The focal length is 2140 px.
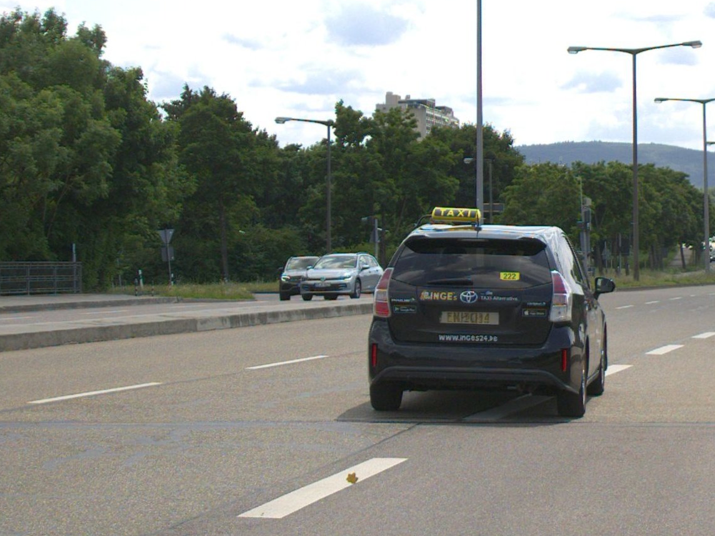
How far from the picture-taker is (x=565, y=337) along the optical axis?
16.2m

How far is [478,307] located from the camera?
1613cm

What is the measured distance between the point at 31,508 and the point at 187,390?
822 cm

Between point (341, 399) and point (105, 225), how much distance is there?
5513 cm

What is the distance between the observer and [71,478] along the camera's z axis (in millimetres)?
12873

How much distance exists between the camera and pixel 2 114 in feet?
213

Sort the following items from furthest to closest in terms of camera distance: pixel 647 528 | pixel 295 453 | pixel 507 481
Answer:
1. pixel 295 453
2. pixel 507 481
3. pixel 647 528

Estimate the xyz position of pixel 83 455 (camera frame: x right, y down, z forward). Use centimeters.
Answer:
(-180, 122, 1417)

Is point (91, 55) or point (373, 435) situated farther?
point (91, 55)

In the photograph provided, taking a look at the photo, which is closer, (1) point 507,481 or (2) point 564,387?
(1) point 507,481

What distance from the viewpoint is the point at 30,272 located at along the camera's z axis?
66.6 meters

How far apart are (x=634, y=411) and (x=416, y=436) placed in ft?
10.4

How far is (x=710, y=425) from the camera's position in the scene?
1700 cm

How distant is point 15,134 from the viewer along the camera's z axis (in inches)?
2570

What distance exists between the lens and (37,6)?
73770mm

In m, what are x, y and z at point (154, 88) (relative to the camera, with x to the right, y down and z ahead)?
(-6.94, -6.10, 73.38)

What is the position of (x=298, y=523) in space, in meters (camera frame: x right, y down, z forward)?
(-0.31, 1.34, 11.30)

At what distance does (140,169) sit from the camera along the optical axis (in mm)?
72358

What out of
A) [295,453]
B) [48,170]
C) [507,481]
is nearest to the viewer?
[507,481]

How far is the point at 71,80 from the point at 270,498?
59.3 metres

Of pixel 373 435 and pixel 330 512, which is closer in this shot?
pixel 330 512

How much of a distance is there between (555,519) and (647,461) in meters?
2.96

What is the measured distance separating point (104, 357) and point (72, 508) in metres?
13.5
